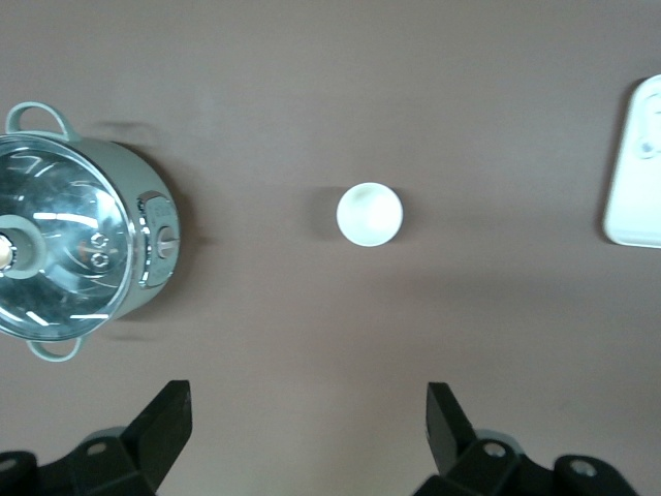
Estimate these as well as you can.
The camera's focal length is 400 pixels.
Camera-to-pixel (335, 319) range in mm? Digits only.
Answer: 598
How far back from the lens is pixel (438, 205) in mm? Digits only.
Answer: 560
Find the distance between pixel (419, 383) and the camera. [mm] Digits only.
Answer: 610
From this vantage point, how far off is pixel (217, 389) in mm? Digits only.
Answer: 628
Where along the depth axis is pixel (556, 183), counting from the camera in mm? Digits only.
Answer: 547
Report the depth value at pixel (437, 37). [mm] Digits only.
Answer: 520
